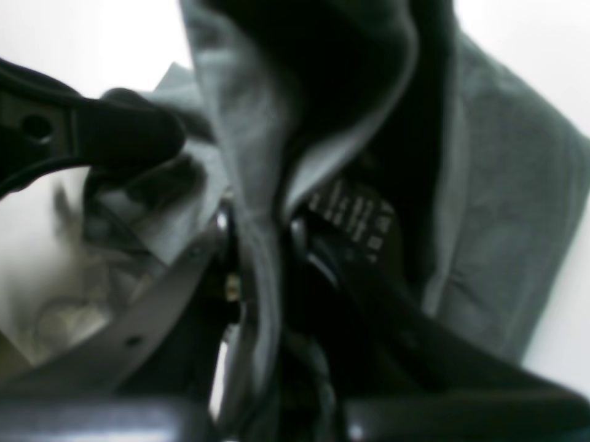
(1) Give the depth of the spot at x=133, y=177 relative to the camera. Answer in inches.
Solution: From the viewpoint of this photo, the spot at x=133, y=177 is 7.8 inches away.
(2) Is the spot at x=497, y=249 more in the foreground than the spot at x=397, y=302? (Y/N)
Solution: N
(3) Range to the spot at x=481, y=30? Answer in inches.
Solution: The depth of the spot at x=481, y=30 is 7.4 inches.
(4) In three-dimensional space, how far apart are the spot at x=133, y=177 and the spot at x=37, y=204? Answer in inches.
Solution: The vector from the spot at x=133, y=177 to the spot at x=37, y=204 has a length of 4.6 inches.
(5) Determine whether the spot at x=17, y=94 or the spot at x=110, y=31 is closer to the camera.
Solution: Between the spot at x=110, y=31 and the spot at x=17, y=94, the nearer to the camera turns out to be the spot at x=17, y=94.
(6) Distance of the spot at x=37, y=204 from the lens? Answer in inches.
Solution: The camera sees the spot at x=37, y=204 at a depth of 9.8 inches.
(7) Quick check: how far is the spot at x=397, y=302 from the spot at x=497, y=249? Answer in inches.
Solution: Measured in 3D, the distance from the spot at x=397, y=302 to the spot at x=497, y=249 is 4.6 inches.
